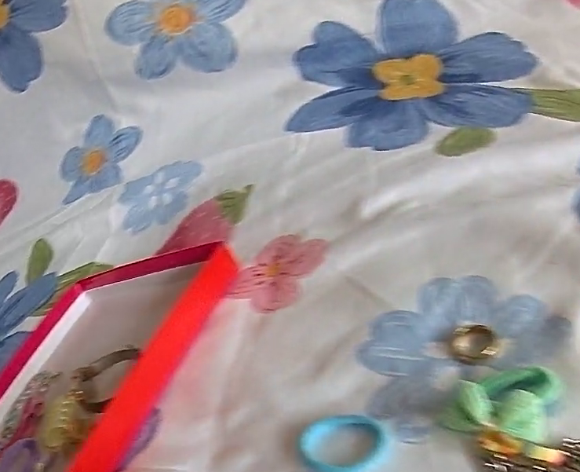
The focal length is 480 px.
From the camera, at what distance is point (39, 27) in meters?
0.579

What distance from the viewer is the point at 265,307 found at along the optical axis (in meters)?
0.321

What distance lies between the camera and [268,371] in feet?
0.879

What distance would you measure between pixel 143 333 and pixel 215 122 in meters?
0.326

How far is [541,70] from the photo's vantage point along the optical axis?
43.9cm

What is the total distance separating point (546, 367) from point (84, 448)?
0.793 ft

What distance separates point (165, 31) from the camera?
1.882ft

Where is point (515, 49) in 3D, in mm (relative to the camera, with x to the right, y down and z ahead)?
(247, -223, 472)

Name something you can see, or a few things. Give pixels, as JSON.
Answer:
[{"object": "blue hair tie", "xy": [341, 448]}, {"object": "ring", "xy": [473, 342]}, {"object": "green bow tie", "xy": [512, 400]}, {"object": "silver chain", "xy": [574, 462]}]

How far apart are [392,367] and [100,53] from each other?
566 mm

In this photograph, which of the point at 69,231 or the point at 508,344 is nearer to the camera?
the point at 508,344

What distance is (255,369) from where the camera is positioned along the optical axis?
274 millimetres

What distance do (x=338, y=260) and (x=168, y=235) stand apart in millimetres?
236

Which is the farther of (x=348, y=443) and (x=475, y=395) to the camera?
(x=348, y=443)

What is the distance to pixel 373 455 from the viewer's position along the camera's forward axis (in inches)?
7.45

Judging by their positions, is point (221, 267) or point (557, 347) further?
point (221, 267)

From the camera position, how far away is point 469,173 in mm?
348

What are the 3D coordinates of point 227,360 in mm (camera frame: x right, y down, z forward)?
(-39, 77, 292)
